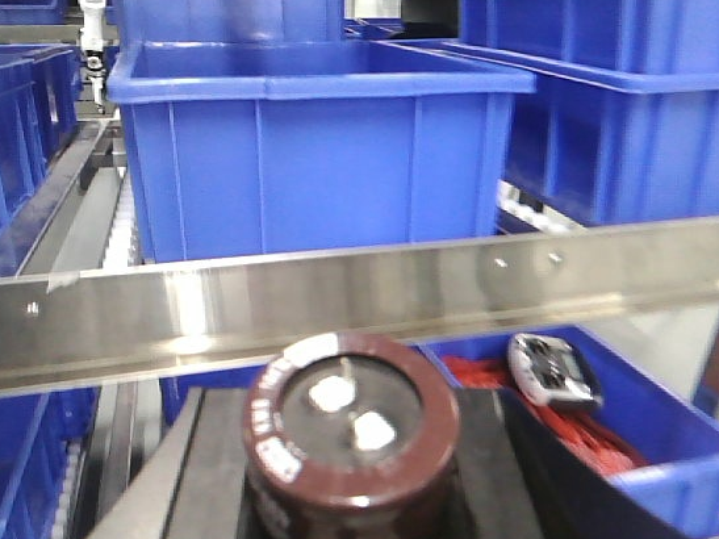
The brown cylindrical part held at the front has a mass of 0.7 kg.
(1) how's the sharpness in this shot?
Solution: A bit soft and blurry
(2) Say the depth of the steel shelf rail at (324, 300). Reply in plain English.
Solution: Close to 60 cm.
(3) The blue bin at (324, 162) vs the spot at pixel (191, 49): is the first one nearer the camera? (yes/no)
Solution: yes
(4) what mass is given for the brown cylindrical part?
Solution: 0.7 kg
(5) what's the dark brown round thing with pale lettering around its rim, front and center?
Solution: It looks like a cylindrical capacitor with two metal terminals on its end.
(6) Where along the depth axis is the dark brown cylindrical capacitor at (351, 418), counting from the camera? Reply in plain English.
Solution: 9 cm or so.
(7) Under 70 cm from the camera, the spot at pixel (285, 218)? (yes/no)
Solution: yes
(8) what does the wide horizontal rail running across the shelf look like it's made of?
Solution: It looks like brushed metal, probably steel.
